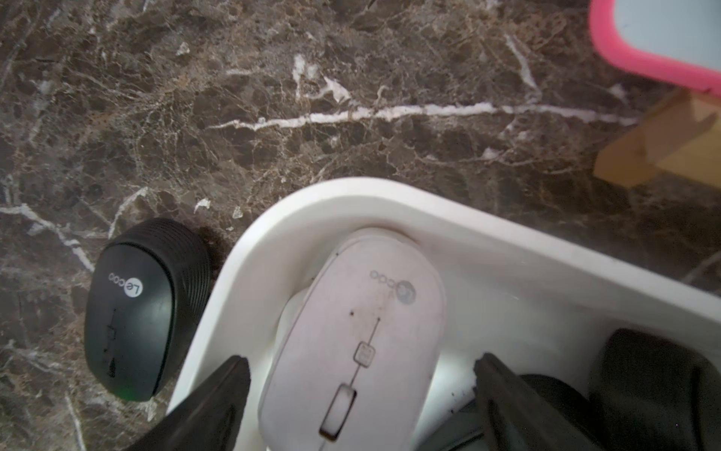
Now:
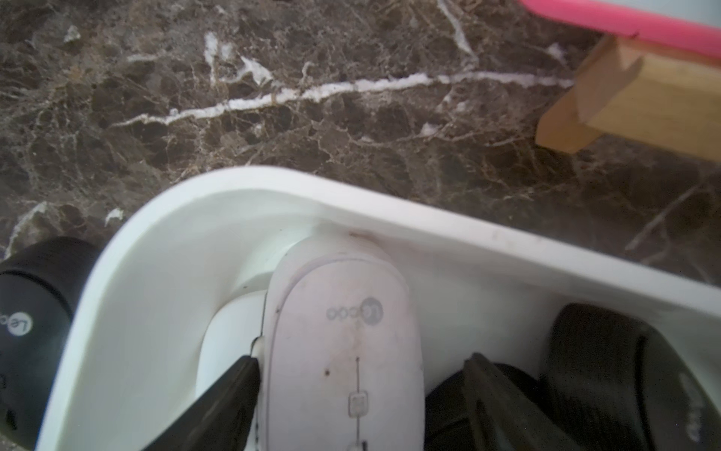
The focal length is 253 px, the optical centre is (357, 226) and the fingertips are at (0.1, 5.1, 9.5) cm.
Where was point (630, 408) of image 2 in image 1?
[686, 432]
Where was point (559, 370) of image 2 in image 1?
[612, 388]
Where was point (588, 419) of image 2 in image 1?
[642, 437]
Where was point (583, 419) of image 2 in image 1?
[636, 437]
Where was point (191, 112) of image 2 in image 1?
[276, 121]
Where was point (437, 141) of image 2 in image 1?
[497, 164]
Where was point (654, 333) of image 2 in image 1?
[709, 366]
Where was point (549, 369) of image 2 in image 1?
[601, 387]
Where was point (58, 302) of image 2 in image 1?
[163, 272]
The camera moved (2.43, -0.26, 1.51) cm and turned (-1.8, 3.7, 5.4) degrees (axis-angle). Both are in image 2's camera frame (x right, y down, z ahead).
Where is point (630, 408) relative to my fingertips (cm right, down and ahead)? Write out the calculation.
In image 1: (686, 432)
Lens distortion: small, but non-square pixels can throw off triangulation
Depth by eye ≈ 7.6 cm
Right of the camera ≈ 8.2 cm
Down from the camera ≈ 5.1 cm
Offset = (right, down, depth) − fingertips = (8.2, 5.1, 7.6) − (0.1, 5.1, 9.5) = (8.1, 0.0, -1.9) cm
Between the fingers? no
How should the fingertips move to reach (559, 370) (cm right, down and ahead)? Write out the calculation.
In image 1: (612, 388)
Lens distortion: small
Corrected for the turn = (612, 388) rotated by (1.8, -3.7, -5.4) degrees = (589, 346)
Shift in x = 589 − 559 = 30 px
Pixels from centre = 589 − 357 = 232 px
Depth = (focal length × move right − pixels from centre × move ahead) / shift = (253 × 2.43 − 232 × 1.51) / 30 = (614.79 − 350.32) / 30 = 264.47 / 30 = 8.8 cm
Right of the camera ≈ 7.1 cm
Down from the camera ≈ 4.7 cm
Offset = (right, down, depth) − fingertips = (7.1, 4.7, 8.8) − (0.1, 5.1, 9.5) = (7.0, -0.4, -0.7) cm
Between the fingers? no
